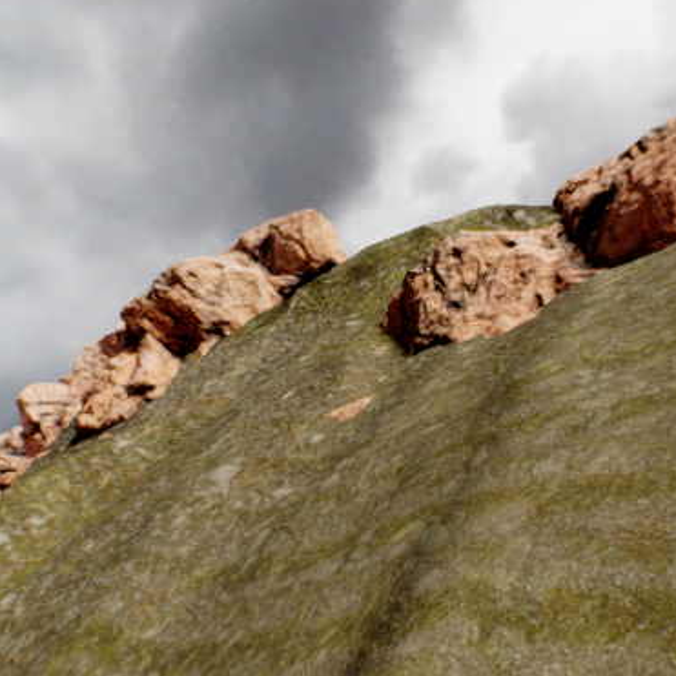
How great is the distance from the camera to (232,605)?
17785 mm

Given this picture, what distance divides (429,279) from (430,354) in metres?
6.82

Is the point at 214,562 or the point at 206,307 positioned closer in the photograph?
the point at 214,562

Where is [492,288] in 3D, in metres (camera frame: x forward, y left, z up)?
(32.87, -9.00, 2.77)

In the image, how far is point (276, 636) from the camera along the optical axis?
1408 cm

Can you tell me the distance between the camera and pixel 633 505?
10140mm

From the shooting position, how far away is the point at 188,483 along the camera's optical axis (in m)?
29.8

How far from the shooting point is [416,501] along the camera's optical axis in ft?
50.5

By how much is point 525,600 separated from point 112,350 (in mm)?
75900

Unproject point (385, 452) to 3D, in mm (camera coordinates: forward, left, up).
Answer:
(21340, -1815, -4283)

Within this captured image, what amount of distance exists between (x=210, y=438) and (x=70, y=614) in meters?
13.6

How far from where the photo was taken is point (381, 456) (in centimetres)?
2120

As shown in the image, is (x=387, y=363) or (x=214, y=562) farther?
(x=387, y=363)

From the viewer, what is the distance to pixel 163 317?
6807 cm

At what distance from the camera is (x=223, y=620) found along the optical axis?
680 inches

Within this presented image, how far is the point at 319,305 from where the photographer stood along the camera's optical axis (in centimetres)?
5666

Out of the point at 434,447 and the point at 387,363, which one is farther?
the point at 387,363

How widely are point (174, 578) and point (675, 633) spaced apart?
18742 mm

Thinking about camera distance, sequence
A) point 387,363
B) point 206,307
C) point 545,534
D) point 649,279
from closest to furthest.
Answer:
point 545,534 → point 649,279 → point 387,363 → point 206,307

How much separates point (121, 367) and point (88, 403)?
17.4ft

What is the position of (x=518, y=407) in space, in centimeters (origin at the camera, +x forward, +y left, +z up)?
(1663, -535, -207)

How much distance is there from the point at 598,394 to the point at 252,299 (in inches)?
2168

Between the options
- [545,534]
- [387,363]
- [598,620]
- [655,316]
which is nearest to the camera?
[598,620]
